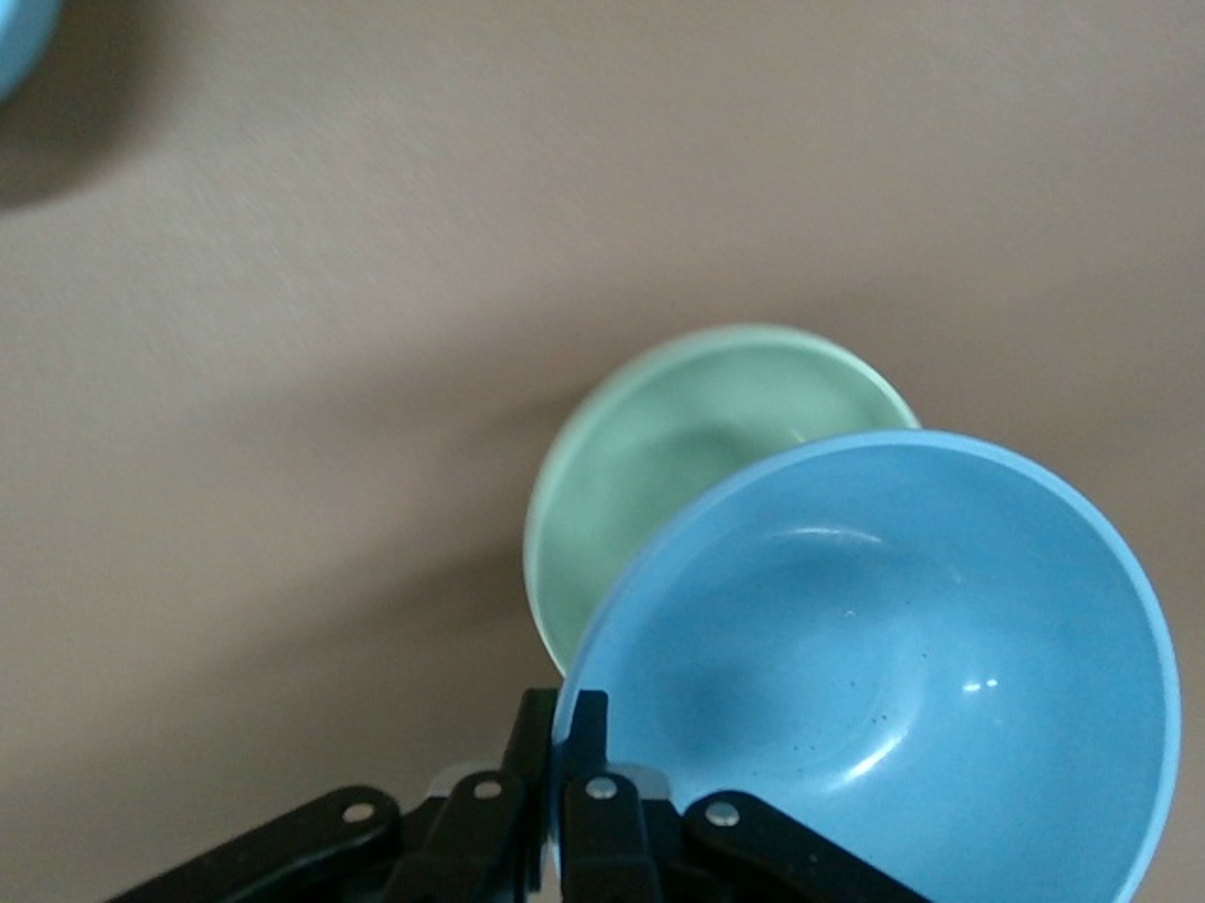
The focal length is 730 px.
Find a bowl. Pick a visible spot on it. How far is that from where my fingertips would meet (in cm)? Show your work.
Where the fingertips would meet: at (562, 735), depth ≈ 16.4 cm
Bowl: at (718, 399), depth ≈ 23.9 cm
Forward = object depth - fingertip depth = 23.9 - 16.4 = 7.5 cm
Right of the fingertips ≈ 4.6 cm
Down from the fingertips ≈ -8.2 cm
Distance = √(forward² + right² + down²) = √(7.5² + 4.6² + (-8.2)²) = 12.0 cm
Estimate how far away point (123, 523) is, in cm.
23.2
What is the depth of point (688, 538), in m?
0.153
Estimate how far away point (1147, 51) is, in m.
0.280
